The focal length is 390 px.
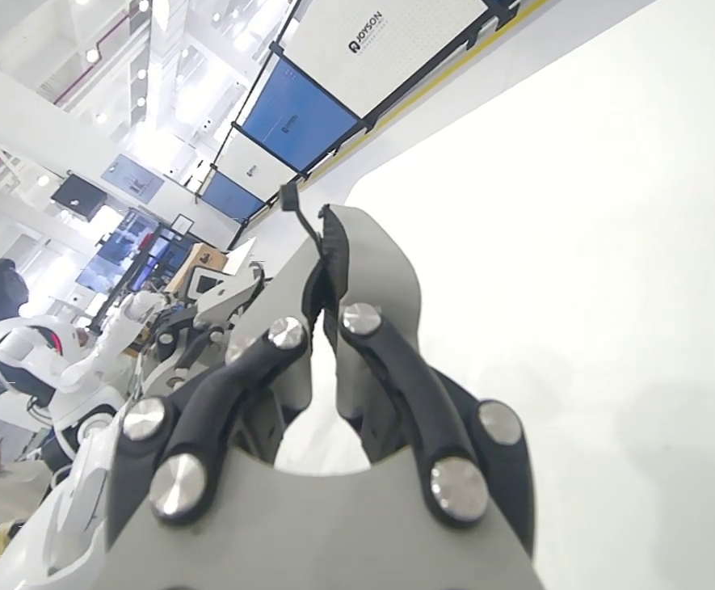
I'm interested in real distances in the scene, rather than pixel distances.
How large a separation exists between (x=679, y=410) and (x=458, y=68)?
247.2 cm

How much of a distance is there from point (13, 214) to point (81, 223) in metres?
1.033

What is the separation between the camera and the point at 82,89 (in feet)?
16.301

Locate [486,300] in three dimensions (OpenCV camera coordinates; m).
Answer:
(0.108, 0.000, 0.315)

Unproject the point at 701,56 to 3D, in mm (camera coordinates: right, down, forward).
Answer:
(246, -173, 253)

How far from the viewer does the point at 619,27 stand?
33.1cm

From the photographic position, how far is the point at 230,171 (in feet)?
14.061

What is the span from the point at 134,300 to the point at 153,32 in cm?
610.6

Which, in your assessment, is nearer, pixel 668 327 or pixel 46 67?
pixel 668 327

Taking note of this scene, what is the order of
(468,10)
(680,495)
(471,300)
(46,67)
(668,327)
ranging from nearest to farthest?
(680,495)
(668,327)
(471,300)
(468,10)
(46,67)

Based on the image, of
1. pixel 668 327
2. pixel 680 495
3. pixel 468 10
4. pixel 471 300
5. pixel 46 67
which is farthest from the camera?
pixel 46 67

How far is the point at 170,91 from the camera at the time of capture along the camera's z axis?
5.215 meters

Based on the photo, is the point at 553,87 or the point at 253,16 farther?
the point at 253,16

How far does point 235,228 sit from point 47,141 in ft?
9.554

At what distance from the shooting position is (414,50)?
2.300 metres

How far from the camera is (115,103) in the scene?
5256mm

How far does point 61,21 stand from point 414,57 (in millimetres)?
5765

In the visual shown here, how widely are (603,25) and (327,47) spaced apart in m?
1.832

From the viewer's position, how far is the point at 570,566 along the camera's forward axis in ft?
0.654

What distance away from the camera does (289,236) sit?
321.0cm

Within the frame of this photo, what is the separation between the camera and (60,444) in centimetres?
148.4

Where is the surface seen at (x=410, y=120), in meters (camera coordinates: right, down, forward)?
(0.368, -1.201, 2.326)

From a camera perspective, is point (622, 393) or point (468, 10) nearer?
point (622, 393)
